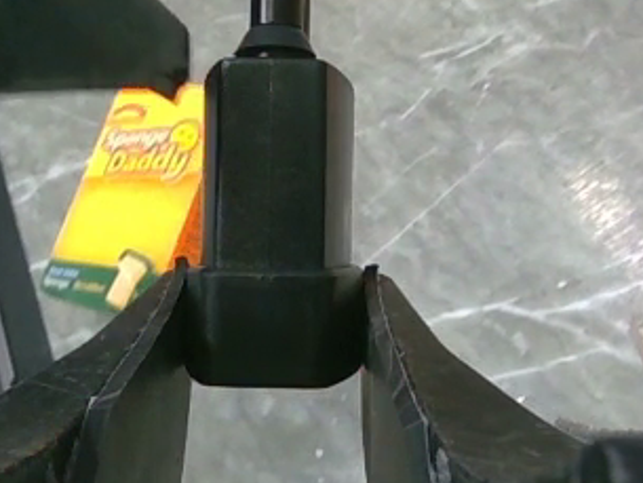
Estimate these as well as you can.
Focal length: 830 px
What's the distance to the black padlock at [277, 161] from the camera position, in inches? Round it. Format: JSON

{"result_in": 5}

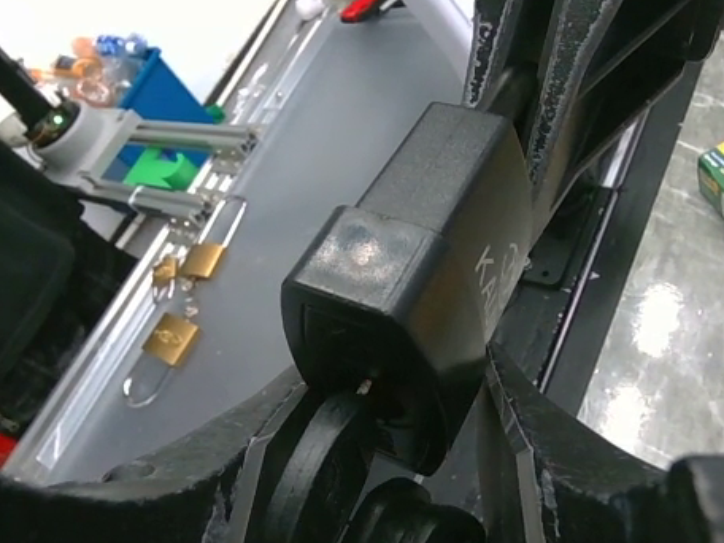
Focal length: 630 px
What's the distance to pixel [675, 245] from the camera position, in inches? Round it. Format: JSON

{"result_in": 20}

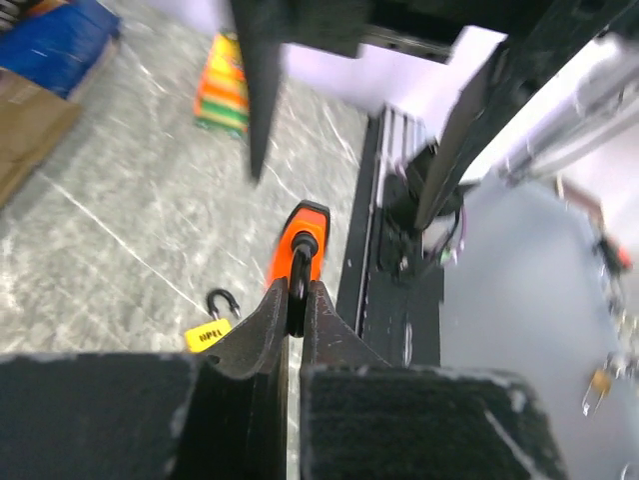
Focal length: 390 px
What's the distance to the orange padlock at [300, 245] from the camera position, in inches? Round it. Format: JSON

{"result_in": 6}

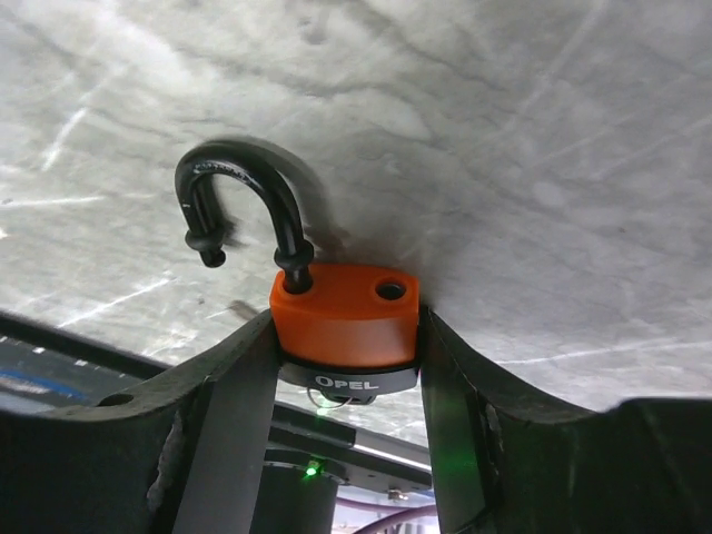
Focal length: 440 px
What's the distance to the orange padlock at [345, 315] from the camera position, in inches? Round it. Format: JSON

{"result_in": 5}

